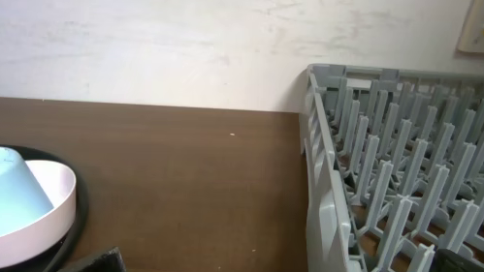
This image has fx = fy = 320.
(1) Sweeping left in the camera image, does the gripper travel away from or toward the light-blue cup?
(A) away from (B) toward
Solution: (B) toward
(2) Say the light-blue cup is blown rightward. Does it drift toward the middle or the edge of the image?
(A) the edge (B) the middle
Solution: (B) the middle
